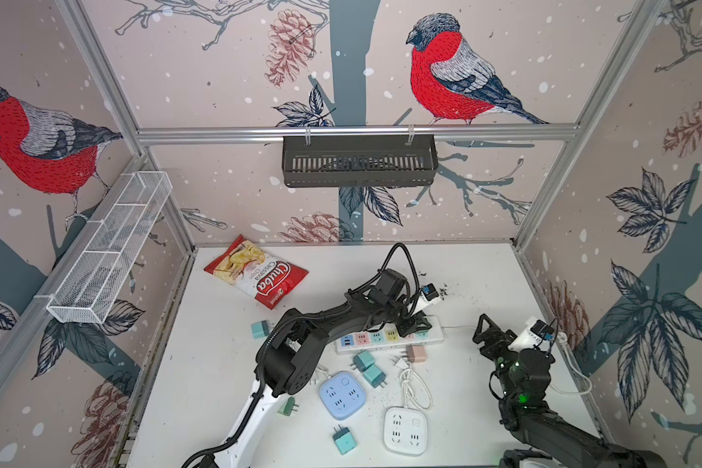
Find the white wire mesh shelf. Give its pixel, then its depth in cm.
(81, 299), 70.4 cm
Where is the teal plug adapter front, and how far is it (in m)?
(344, 441), 0.801 m
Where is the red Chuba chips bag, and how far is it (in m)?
(270, 279), 1.084 m
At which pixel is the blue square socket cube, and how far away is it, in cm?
(343, 397), 85.6 cm
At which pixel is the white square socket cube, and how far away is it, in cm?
(405, 428), 80.7 cm
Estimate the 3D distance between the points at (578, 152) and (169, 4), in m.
1.08
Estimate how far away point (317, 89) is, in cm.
89.4
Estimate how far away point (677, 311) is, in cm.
66.8
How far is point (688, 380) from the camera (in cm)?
65.8
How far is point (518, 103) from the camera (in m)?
0.91
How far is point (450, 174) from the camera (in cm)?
107.5
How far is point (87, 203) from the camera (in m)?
0.80
